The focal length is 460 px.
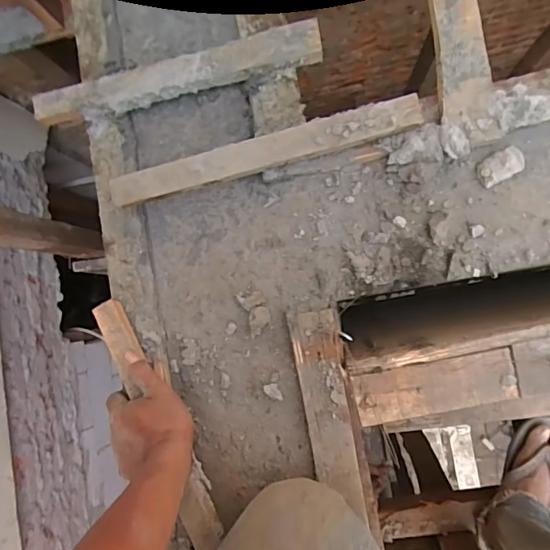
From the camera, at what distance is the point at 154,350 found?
53.2 centimetres

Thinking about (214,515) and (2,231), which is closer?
(214,515)

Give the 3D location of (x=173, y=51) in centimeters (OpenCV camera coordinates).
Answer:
(-12.4, -27.4, 56.2)

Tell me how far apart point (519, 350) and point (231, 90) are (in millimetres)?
432

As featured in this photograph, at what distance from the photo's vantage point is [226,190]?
547 mm

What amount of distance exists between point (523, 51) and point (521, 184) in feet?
6.015

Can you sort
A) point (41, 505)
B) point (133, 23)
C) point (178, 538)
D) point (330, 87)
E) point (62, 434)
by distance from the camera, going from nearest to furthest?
point (178, 538) < point (133, 23) < point (41, 505) < point (62, 434) < point (330, 87)

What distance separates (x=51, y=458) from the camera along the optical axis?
1696 millimetres

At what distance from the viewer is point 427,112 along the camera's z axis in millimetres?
499

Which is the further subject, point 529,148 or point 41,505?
point 41,505

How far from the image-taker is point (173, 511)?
0.398 metres

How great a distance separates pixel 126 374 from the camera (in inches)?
19.64

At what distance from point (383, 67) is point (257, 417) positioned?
186.2 cm

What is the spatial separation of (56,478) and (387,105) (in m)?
1.807

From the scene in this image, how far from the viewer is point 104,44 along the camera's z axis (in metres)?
0.564

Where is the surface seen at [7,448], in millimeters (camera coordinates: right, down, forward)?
(-860, 557, 1479)

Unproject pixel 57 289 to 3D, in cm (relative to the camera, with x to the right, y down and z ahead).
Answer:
(-87.9, 6.0, 185.8)

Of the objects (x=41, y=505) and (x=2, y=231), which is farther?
(x=41, y=505)

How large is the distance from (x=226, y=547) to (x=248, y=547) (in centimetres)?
4.0

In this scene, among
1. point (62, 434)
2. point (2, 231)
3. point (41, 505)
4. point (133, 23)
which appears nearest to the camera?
point (133, 23)

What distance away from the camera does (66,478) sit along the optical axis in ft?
5.790

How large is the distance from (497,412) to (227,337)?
1.886 feet

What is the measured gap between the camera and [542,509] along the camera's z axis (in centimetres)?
75.9
